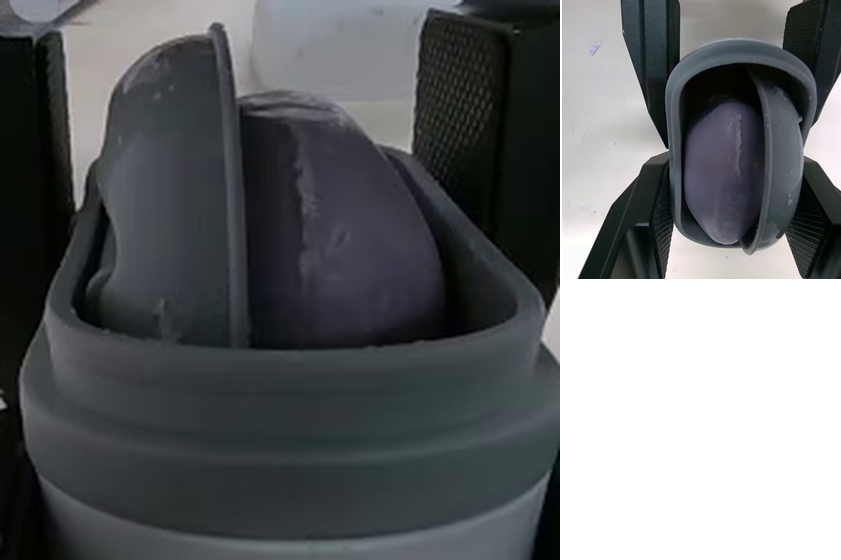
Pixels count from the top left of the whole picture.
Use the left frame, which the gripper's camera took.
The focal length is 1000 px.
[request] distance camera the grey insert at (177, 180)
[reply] Around 7.1 centimeters
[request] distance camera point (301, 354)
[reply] Around 6.2 centimeters
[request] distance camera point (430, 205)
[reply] Around 8.5 centimeters
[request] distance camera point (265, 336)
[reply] Around 7.1 centimeters
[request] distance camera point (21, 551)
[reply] Around 6.8 centimeters
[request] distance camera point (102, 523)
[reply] Around 6.8 centimeters
